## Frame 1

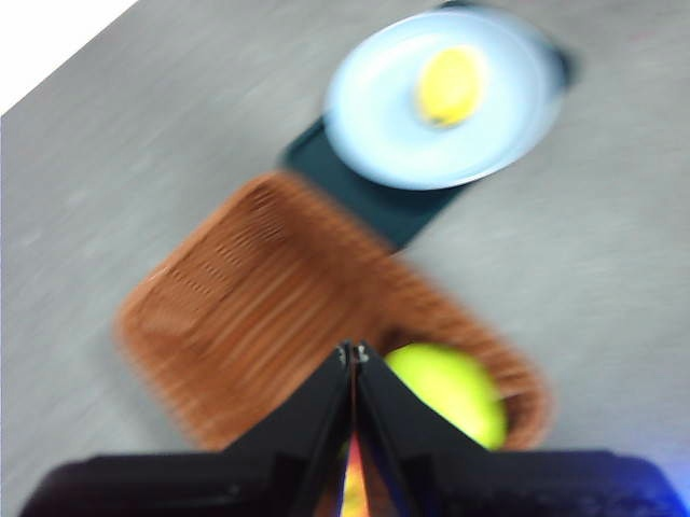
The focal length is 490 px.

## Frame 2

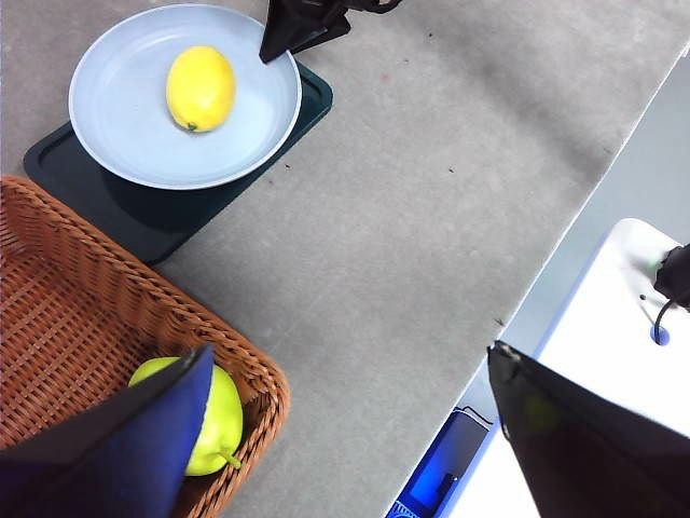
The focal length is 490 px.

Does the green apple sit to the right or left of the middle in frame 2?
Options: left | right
left
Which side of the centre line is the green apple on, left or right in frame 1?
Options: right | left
right
